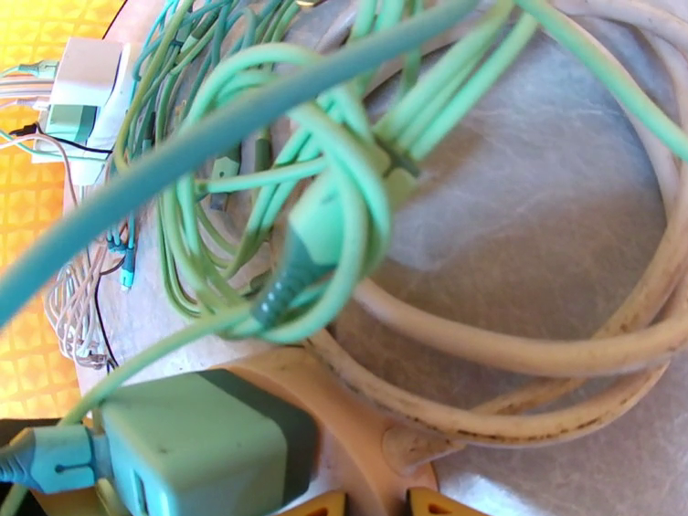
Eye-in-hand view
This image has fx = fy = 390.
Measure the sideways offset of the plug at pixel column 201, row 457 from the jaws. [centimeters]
left by 3.8
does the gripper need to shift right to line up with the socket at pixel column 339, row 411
no
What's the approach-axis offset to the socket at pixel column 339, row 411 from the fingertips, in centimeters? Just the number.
1.0
